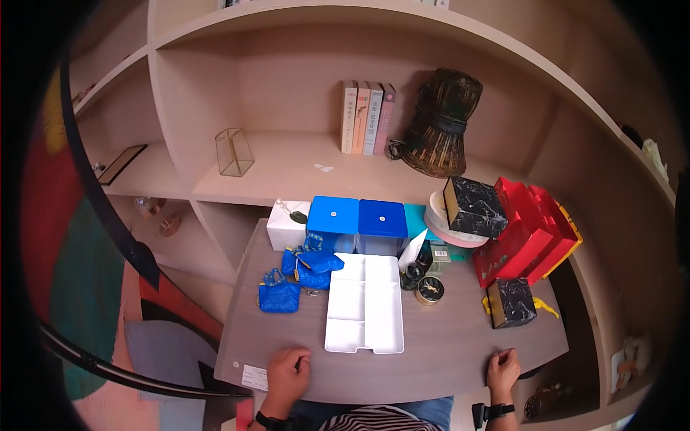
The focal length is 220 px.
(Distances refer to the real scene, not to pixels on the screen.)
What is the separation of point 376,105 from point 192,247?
1.30m

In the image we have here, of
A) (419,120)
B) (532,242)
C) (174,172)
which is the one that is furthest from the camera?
(419,120)

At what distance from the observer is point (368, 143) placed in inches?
31.63

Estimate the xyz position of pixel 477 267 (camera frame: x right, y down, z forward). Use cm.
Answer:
(37.5, 14.1, 59.8)

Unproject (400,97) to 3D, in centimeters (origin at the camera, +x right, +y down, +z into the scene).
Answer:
(18.6, -51.4, 79.9)

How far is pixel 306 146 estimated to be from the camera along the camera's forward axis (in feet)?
2.78

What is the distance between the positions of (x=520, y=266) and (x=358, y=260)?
44.1cm

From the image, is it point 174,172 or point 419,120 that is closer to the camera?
point 174,172

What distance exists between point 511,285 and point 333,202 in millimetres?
555

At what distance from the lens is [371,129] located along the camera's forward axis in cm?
76.2

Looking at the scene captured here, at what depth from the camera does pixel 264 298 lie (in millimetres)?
465

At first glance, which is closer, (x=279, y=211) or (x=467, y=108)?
(x=279, y=211)

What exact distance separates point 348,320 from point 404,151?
65.6cm

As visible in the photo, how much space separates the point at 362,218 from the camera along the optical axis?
53.9 centimetres

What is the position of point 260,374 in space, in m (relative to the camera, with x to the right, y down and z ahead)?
(-0.204, 0.327, 0.359)

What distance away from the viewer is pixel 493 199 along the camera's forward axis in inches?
17.93

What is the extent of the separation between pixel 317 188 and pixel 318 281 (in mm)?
317

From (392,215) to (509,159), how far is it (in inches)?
33.66

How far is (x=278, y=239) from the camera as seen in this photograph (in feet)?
1.77

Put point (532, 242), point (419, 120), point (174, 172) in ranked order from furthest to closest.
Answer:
point (419, 120)
point (174, 172)
point (532, 242)

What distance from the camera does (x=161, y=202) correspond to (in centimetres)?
96.0

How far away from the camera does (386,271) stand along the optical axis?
567 mm

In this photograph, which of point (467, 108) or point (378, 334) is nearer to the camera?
point (378, 334)
